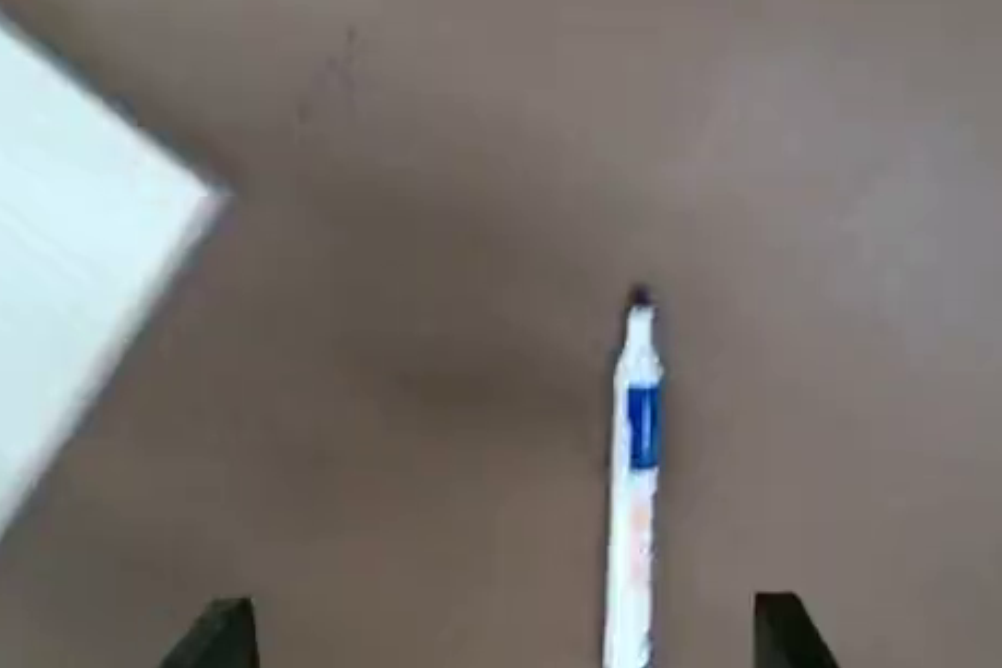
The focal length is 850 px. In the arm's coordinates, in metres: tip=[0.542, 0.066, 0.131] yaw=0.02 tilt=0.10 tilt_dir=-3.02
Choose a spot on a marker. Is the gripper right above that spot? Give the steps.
Marker: pixel (629, 496)
Where the gripper would land: (574, 422)
Offset right in the picture ≈ 0.019 m
Offset up in the picture ≈ -0.021 m
Picture right, in the arm's axes = (cos(yaw), sin(yaw)) = (cos(0.02), sin(0.02)) = (1.000, 0.020)
Picture up, in the arm's axes = (-sin(yaw), cos(yaw)) = (-0.020, 1.000)
Move = offset right × picture right + offset up × picture up = 0.019 × (1.000, 0.020) + (-0.021) × (-0.020, 1.000) = (0.019, -0.021) m
Goal = tip + move = (0.542, 0.066) + (0.019, -0.021) = (0.561, 0.045) m
Distance to move = √(0.019² + (-0.021)²) = 0.028 m
Lined up (within 0.02 m)? 0.028 ≥ 0.02, so no
